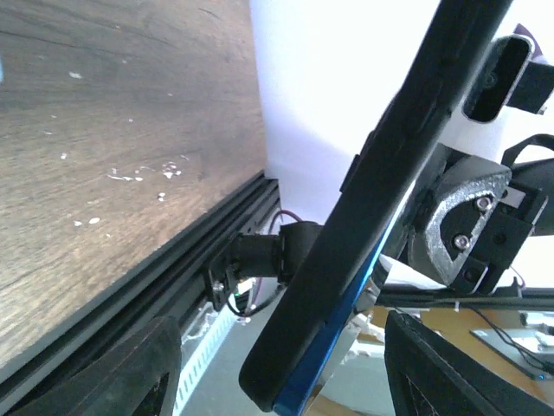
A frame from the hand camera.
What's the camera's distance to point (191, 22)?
16.2 inches

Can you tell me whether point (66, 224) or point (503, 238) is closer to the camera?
Point (503, 238)

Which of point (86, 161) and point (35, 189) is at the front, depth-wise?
Point (35, 189)

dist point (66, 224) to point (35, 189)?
1.2 inches

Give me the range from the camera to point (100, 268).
10.2 inches

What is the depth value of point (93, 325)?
9.9 inches

